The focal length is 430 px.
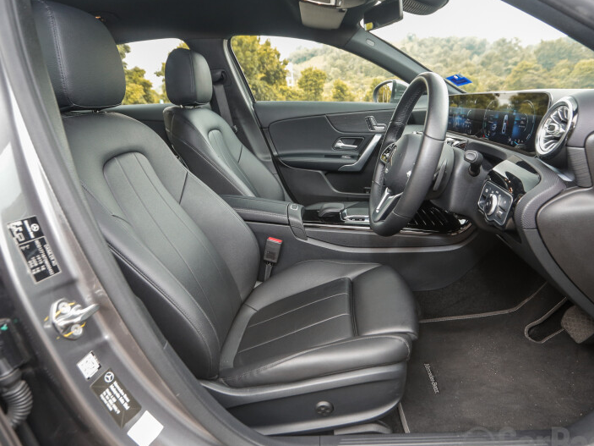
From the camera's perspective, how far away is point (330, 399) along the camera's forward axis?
1090 millimetres

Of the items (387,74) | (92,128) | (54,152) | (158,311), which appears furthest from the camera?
(387,74)

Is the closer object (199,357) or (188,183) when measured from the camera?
(199,357)

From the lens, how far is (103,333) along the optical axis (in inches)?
28.9

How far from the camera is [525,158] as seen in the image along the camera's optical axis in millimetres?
1111

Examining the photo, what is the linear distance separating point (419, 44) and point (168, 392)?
93.1 inches

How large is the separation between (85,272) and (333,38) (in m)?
2.46

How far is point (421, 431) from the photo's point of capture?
49.2 inches

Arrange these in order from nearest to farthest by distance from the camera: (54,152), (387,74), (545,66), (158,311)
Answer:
(54,152), (158,311), (545,66), (387,74)

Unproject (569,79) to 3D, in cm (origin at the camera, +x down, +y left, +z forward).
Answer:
(-42, -80, 122)

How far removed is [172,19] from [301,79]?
857mm

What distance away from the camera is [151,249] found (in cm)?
109

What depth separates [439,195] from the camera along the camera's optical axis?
54.7 inches

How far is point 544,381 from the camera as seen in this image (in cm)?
136

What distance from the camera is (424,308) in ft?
5.76

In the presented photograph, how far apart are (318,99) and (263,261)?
1590mm

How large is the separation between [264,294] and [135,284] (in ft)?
2.13

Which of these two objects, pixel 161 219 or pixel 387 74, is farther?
pixel 387 74

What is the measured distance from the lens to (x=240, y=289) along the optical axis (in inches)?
59.6

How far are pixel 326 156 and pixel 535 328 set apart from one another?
1.70 m

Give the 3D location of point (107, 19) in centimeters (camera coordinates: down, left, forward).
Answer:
(-121, 112, 272)

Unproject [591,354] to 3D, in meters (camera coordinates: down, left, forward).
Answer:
(0.44, -0.99, 1.37)
